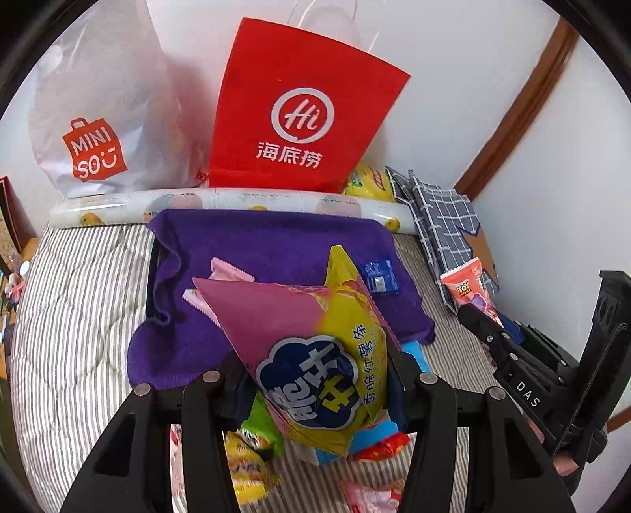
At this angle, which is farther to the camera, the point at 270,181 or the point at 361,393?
the point at 270,181

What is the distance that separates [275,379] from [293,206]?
286 millimetres

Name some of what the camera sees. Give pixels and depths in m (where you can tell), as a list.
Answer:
- red paper Haidilao bag (300, 115): 0.272 m
- small blue foil sachet (379, 275): 0.339 m
- crinkly pink-and-yellow sweet-potato chip bag (312, 355): 0.077 m
- flat pale-pink wafer packet (225, 272): 0.250 m
- purple fleece cloth (252, 253): 0.306 m
- white plastic Miniso bag (99, 118)

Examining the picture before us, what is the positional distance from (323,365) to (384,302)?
27.0 cm

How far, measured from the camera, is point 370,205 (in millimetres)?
401

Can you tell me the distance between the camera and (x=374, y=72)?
22.9 centimetres

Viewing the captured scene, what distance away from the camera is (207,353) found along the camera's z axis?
0.213 metres

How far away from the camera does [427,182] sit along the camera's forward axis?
0.610 metres

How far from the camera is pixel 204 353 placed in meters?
0.211

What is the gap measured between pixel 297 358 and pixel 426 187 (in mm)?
542

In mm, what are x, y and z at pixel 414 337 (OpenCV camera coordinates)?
(117, 86, 279)

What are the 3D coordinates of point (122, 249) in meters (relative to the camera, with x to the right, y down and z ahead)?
(-0.254, -0.024, 0.236)

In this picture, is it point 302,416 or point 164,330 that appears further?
point 164,330

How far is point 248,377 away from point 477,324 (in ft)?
0.544

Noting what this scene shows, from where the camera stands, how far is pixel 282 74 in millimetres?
218

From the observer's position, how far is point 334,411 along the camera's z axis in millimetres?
82

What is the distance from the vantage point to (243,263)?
0.957ft

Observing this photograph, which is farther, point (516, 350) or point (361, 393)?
point (516, 350)
